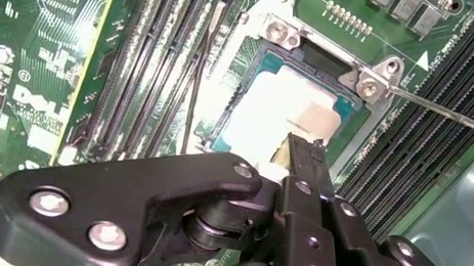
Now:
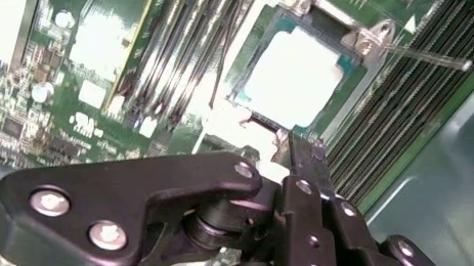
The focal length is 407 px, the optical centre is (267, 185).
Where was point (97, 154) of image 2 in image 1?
hidden
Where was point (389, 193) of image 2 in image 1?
hidden
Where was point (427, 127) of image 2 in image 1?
[442, 177]
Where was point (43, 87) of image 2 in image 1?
out of view
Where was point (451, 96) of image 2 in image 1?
[471, 143]
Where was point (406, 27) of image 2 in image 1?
[419, 63]
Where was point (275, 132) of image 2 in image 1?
hidden
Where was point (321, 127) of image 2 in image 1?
hidden
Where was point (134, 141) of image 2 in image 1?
hidden
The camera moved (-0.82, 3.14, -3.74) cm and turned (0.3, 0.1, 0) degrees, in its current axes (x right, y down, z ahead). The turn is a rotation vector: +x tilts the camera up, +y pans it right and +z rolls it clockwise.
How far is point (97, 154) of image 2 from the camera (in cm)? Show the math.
Same point in image 1: hidden, so can't triangulate
Depth by eye ≈ 25.4 cm
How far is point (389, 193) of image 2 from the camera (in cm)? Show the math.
Same point in image 1: hidden, so can't triangulate
Depth by eye ≈ 25.8 cm
